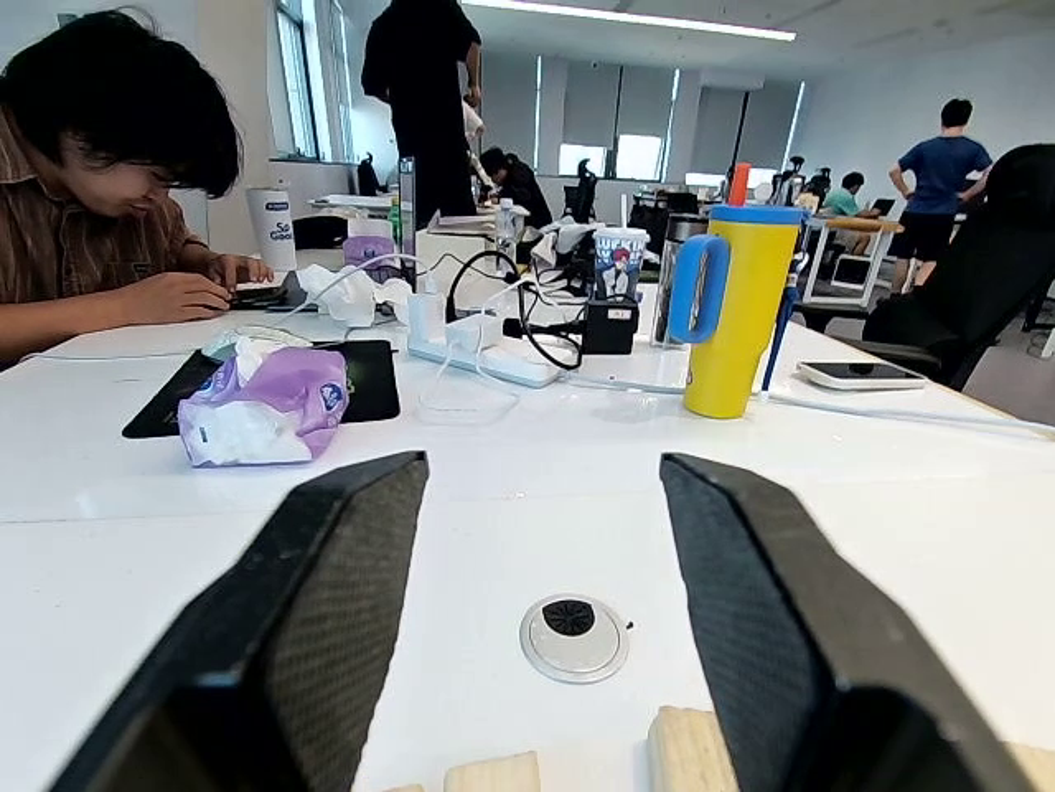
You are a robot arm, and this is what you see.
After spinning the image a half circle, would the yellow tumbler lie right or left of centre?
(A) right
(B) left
(B) left

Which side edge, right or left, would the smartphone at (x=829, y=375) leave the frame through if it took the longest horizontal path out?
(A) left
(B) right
(A) left

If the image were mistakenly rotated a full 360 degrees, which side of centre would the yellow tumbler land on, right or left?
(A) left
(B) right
(B) right

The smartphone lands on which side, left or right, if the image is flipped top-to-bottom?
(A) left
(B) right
(B) right

